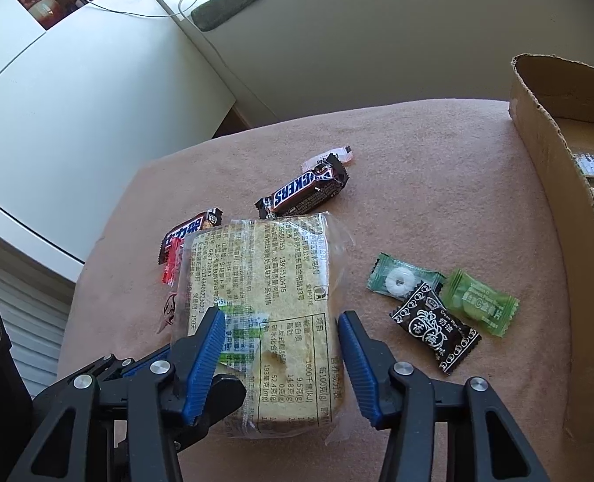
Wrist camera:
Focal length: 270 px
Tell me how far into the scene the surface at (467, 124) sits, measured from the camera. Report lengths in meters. About 0.187 meters
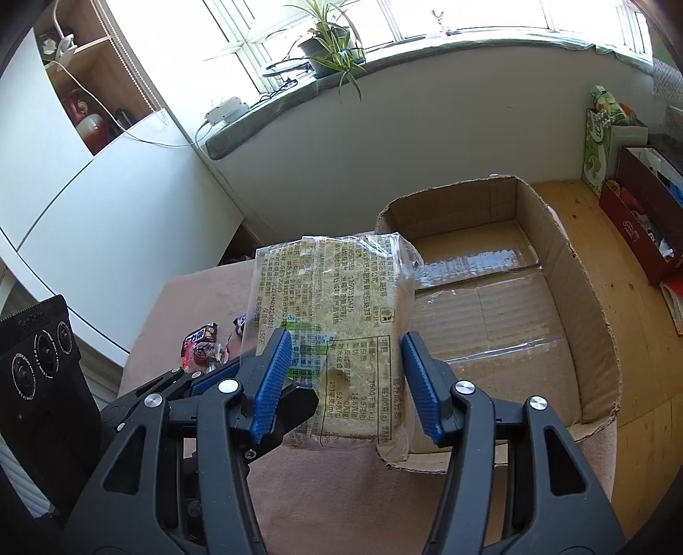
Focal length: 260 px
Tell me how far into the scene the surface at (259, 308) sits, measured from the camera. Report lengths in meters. About 0.136 meters
